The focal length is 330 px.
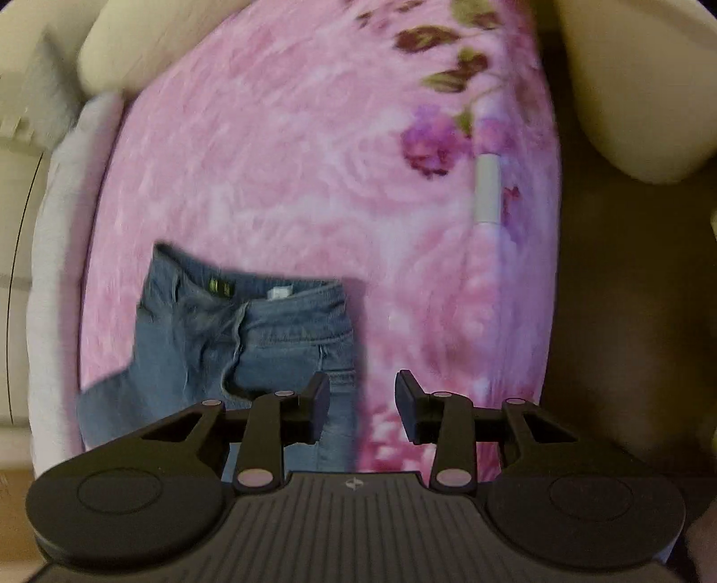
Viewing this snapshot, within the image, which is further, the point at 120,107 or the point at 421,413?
the point at 120,107

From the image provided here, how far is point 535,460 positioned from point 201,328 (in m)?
0.316

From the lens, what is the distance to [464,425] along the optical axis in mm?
80

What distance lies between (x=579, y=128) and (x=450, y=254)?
2.275 feet

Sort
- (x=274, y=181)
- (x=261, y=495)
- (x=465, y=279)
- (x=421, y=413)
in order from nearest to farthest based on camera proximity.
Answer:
(x=261, y=495)
(x=421, y=413)
(x=465, y=279)
(x=274, y=181)

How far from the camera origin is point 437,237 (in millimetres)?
210

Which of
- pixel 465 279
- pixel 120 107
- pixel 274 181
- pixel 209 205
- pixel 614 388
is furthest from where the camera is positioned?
pixel 120 107

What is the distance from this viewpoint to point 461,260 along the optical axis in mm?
201

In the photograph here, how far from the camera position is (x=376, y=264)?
0.231 m

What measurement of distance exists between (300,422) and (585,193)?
2.492ft

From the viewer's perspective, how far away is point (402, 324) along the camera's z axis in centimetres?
21.7

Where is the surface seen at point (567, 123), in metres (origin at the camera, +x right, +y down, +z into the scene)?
(0.491, -0.426, 0.585)

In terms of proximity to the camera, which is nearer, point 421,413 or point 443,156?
point 421,413

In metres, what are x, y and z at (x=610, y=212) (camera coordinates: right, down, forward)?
(0.542, -0.201, 0.548)

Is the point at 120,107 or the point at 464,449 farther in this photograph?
the point at 120,107

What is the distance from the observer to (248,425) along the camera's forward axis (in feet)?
0.257

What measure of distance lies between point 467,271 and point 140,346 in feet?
1.447

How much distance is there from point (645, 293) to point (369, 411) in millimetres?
667

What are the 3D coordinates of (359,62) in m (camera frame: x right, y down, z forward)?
(0.003, -0.227, 0.253)

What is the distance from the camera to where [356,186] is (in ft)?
0.805

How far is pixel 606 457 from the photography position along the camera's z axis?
5.5 centimetres

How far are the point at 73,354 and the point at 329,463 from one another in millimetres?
829

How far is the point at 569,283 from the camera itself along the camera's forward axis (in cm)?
60.3
